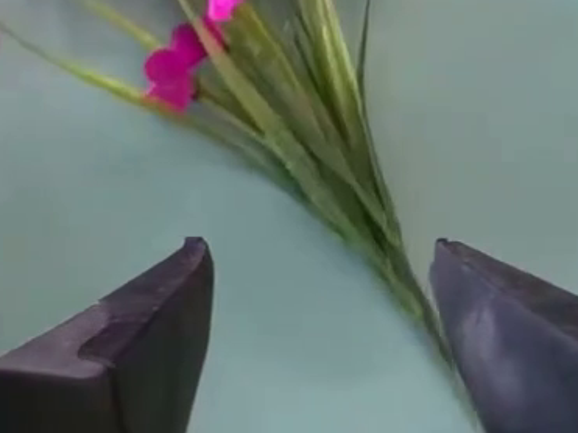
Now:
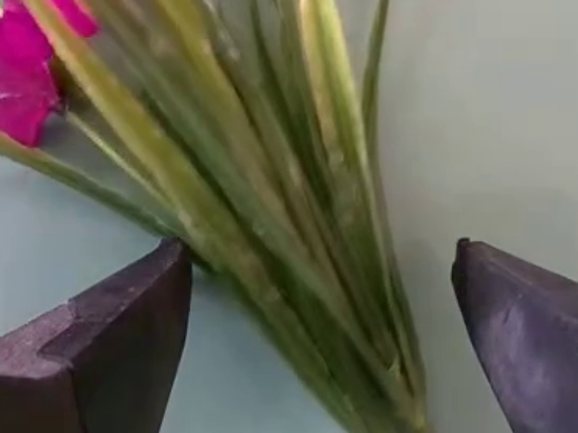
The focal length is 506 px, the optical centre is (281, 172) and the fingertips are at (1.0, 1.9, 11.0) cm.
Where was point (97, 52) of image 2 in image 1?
[231, 59]
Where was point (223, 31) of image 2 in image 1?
[288, 49]
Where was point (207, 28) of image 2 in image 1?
[282, 48]
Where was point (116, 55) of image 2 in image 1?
[238, 60]
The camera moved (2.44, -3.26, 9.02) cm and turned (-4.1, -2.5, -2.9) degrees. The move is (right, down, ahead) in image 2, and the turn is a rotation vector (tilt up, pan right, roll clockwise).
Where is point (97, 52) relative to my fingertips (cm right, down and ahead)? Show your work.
Match in image 1: (231, 59)
Lens distortion: small
With the camera's turn undone = (231, 59) rotated by (4.1, 2.5, 2.9) degrees = (259, 19)
Parallax in x = 259 - 97 = 162 px
Pixels from centre = 259 - 281 = -22 px
Depth = (focal length · move right - pixels from centre · move ahead) / parallax = (506 · 2.44 - (-22) · 9.02) / 162 = (1234.64 - (-198.44)) / 162 = 1433.08 / 162 = 8.8 cm
Right of the camera = (x - centre x) · depth / focal length = (97 - 281) · 8.8 / 506 = -3.2 cm
Down from the camera = (y - centre y) · depth / focal length = (52 - 172) · 8.8 / 506 = -2.1 cm
Offset = (right, down, depth) - fingertips = (-3.2, -2.1, 8.8) - (1.0, 1.9, 11.0) = (-4.2, -4.0, -2.2) cm
Is that point where the fingertips would close? no
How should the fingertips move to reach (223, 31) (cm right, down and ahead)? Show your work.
Match in image 1: (288, 49)
Lens distortion: small
With the camera's turn undone = (288, 49) rotated by (4.1, 2.5, 2.9) degrees = (318, 11)
Parallax in x = 318 - 223 = 95 px
Pixels from centre = 318 - 281 = 37 px
Depth = (focal length · move right - pixels from centre · move ahead) / parallax = (506 · 2.44 - 37 · 9.02) / 95 = (1234.64 - 333.74) / 95 = 900.9 / 95 = 9.5 cm
Right of the camera = (x - centre x) · depth / focal length = (223 - 281) · 9.5 / 506 = -1.1 cm
Down from the camera = (y - centre y) · depth / focal length = (31 - 172) · 9.5 / 506 = -2.6 cm
Offset = (right, down, depth) - fingertips = (-1.1, -2.6, 9.5) - (1.0, 1.9, 11.0) = (-2.1, -4.5, -1.5) cm
Is that point where the fingertips would close? no
